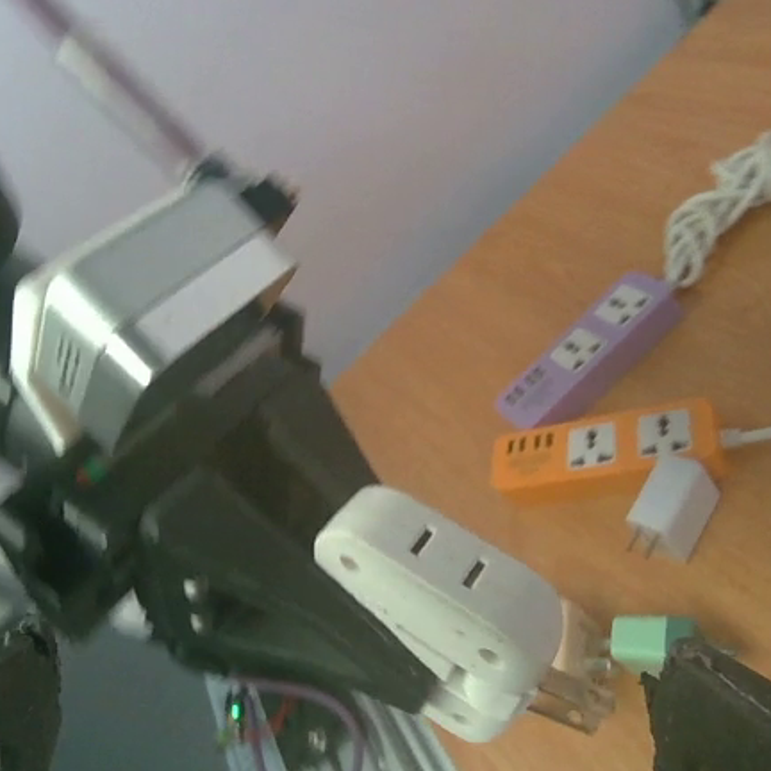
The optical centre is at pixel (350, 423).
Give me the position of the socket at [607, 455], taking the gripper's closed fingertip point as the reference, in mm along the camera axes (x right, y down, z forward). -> (178, -11, 390)
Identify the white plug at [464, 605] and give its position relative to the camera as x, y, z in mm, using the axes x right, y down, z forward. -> (23, 36, 139)
